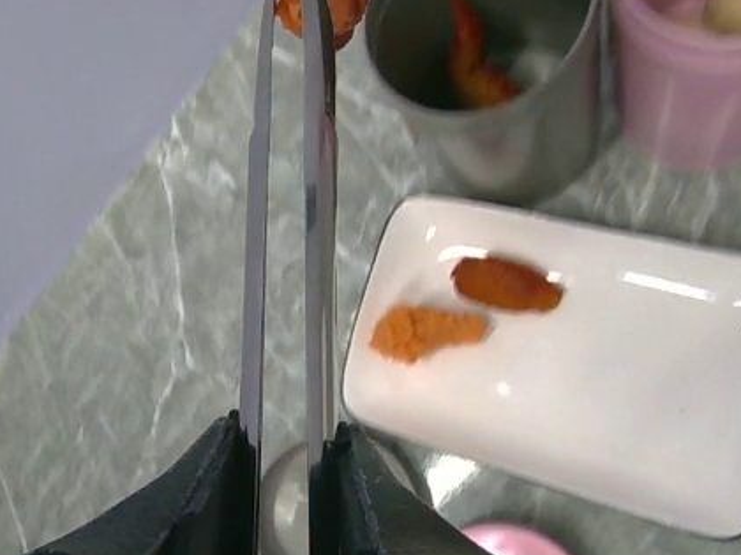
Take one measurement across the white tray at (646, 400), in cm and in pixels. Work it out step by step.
True size ≈ 15.3 cm
Edges: (541, 481), (616, 231)
Apparent size = sqrt((616 - 541)^2 + (481 - 231)^2) = 261 px
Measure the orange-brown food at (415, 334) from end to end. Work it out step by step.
True size ≈ 7.0 cm
Edges: (373, 334), (486, 334)
Apparent size = 486 - 373 = 113 px
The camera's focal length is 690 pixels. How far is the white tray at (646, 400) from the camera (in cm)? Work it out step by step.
Depth = focal length * true size / apparent size = 690 * 15.3 / 261 = 40.4 cm
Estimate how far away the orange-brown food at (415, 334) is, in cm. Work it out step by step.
Depth = focal length * true size / apparent size = 690 * 7.0 / 113 = 42.7 cm
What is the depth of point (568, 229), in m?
0.41
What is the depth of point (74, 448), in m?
0.58
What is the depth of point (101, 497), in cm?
56.3
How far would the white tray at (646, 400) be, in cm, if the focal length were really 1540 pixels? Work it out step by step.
Depth = focal length * true size / apparent size = 1540 * 15.3 / 261 = 90.3 cm
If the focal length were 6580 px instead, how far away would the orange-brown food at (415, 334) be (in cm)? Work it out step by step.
Depth = focal length * true size / apparent size = 6580 * 7.0 / 113 = 407.6 cm
